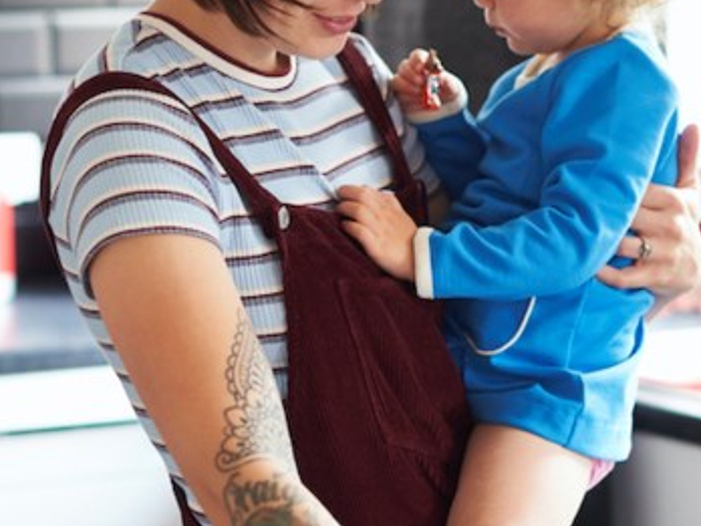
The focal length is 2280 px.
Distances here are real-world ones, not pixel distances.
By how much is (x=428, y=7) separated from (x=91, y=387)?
91cm

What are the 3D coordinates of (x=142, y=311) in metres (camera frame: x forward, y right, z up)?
(1.47, -0.13, -0.03)

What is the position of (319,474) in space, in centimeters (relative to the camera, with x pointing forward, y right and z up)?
(172, -2, -16)

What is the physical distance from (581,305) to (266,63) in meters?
0.43

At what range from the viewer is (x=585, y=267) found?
1.93 m

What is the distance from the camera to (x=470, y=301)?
6.43 ft

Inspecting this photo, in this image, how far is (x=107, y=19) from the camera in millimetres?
4015

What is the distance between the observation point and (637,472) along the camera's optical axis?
3.02m

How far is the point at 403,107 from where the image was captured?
195 cm

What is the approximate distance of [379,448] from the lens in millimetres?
1754

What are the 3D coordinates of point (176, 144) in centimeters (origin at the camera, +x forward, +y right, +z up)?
(155, -12, 8)

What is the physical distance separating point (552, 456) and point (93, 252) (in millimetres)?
543

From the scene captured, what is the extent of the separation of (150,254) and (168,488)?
198cm

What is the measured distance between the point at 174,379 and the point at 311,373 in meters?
0.24

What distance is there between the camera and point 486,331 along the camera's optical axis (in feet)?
6.39

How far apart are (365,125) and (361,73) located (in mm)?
42

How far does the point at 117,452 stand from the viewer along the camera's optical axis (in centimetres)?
339

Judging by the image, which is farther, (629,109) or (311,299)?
(629,109)

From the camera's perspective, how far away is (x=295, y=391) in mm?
1684
